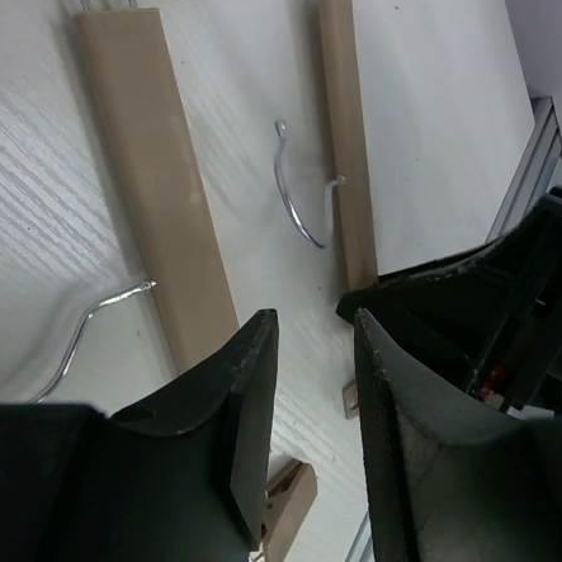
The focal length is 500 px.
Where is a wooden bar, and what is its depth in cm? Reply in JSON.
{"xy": [157, 182], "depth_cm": 17.7}
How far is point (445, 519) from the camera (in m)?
0.051
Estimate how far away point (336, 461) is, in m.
0.287
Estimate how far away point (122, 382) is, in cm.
18.5
